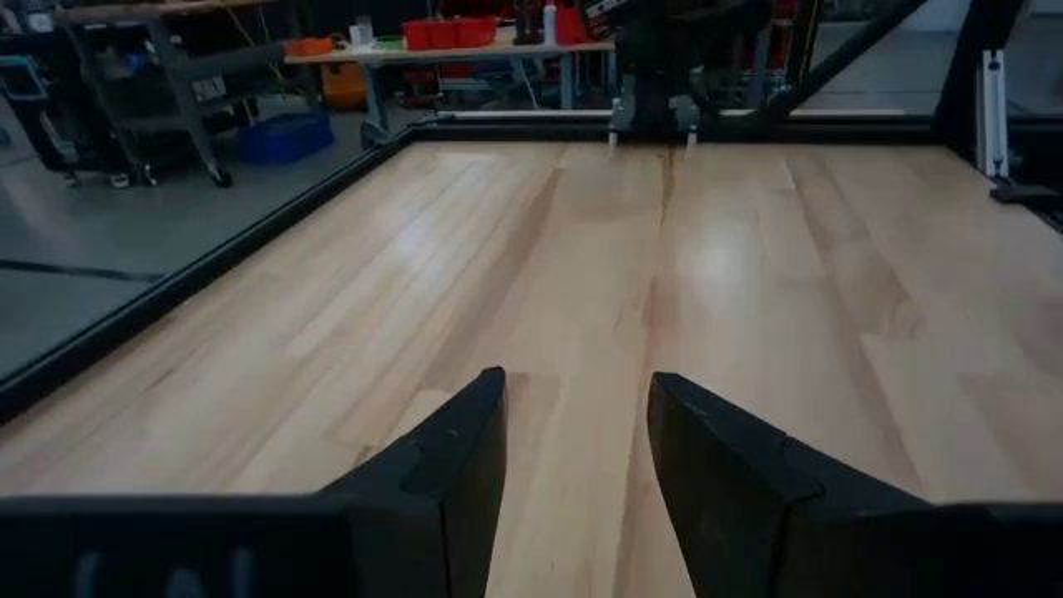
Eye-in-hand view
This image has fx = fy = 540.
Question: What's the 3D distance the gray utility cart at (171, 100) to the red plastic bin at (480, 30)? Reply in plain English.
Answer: roughly 2214 millimetres

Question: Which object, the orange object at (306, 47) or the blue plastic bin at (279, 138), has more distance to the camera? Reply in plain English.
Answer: The blue plastic bin, it's more distant.

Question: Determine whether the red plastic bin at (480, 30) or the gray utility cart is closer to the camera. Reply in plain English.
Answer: Looks like the red plastic bin.

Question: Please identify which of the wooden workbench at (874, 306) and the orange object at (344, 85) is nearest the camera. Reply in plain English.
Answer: The wooden workbench, by the look of it.

